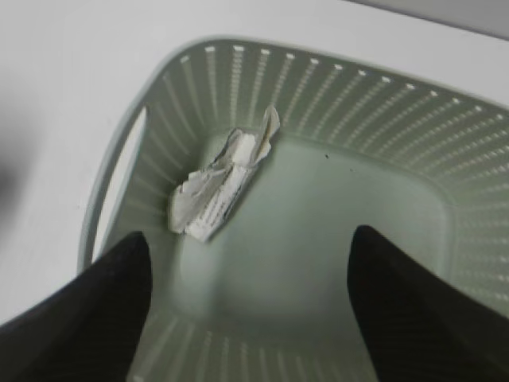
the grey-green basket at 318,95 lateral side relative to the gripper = right
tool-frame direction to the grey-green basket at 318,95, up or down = up
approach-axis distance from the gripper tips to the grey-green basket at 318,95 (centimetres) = 8.7
